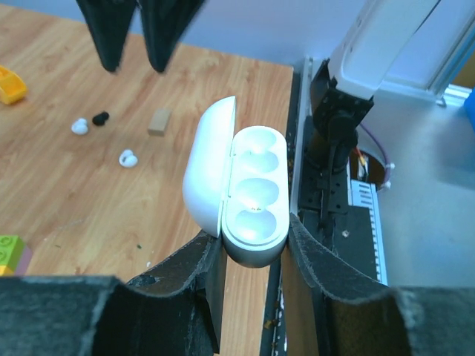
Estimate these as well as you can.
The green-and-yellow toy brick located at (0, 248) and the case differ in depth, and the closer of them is the case.
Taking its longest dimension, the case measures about 0.06 m.
